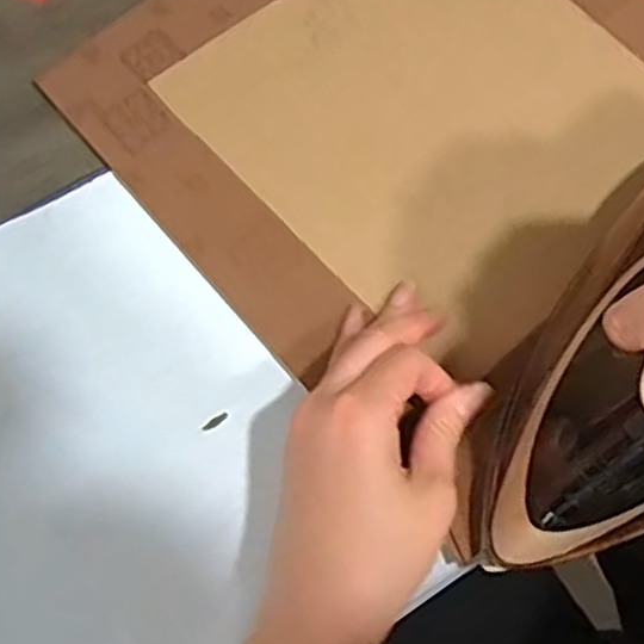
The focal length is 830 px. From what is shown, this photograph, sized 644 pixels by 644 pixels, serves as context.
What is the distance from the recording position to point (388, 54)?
17.83 inches

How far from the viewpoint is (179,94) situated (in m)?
0.448

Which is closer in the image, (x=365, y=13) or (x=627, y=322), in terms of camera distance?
(x=627, y=322)

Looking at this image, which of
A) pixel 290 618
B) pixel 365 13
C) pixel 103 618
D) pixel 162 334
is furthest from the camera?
pixel 365 13

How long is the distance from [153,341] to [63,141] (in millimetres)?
127

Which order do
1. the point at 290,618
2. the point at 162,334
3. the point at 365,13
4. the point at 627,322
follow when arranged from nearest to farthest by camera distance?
the point at 627,322, the point at 290,618, the point at 162,334, the point at 365,13

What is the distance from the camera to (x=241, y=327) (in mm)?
415

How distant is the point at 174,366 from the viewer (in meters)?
0.408

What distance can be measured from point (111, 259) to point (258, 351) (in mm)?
91

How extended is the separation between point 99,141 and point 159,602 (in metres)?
0.235

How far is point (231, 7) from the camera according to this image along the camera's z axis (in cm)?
46.3

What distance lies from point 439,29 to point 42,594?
35.1 centimetres

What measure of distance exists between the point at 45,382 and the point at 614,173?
1.003 feet

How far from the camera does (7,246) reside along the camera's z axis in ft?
1.414

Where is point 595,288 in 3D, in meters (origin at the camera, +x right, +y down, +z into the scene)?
(0.120, -0.015, 0.362)

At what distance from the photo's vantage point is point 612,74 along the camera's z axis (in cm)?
44.4

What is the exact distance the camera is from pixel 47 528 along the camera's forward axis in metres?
0.383

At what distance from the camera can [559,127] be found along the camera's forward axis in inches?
17.29

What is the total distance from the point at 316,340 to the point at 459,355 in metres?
0.069

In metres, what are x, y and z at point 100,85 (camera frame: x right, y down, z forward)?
(-0.122, -0.131, 0.451)

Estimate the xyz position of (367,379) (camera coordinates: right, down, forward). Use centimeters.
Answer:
(1.8, 2.3, 33.5)

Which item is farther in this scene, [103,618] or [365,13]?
[365,13]

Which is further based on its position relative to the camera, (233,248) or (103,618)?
(233,248)
